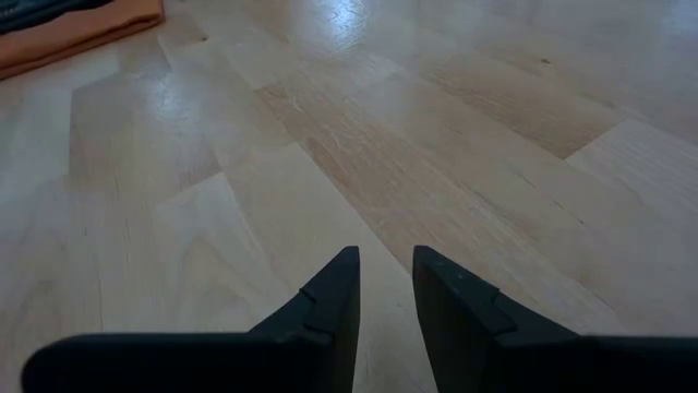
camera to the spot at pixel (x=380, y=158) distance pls approx. 17.7 cm
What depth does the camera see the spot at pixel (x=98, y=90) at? approx. 30.3 cm
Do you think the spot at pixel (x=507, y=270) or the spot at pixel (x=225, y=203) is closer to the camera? the spot at pixel (x=507, y=270)
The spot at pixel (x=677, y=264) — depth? approx. 11.6 cm
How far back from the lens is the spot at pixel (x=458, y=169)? approx. 16.2 cm
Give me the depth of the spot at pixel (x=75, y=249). approx. 17.5 cm
